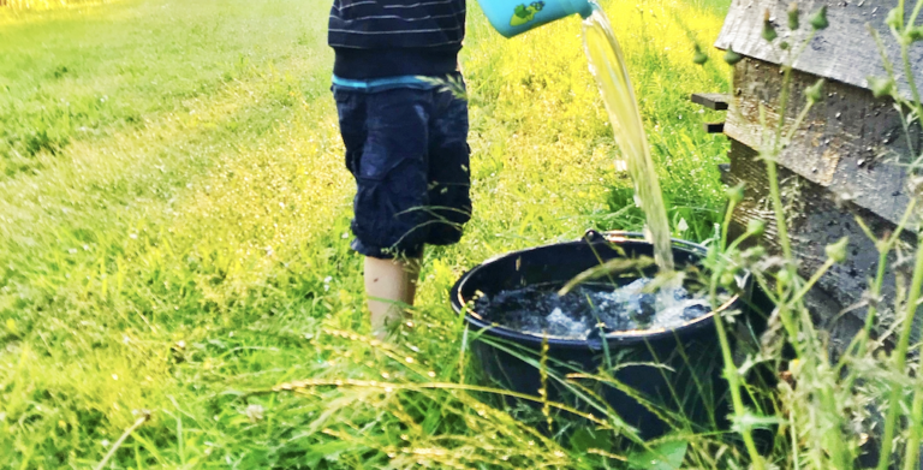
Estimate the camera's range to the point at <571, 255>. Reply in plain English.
6.5 feet, roughly.

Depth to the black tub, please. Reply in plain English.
About 5.3 feet.

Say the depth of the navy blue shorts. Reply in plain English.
The navy blue shorts sits about 6.5 feet away.

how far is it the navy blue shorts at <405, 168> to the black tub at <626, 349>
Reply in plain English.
2.0 feet

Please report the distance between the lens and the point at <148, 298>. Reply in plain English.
The depth is 8.1 feet.

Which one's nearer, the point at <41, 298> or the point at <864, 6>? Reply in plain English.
That's the point at <864, 6>.

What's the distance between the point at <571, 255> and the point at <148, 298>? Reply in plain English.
I get 3.4 feet.

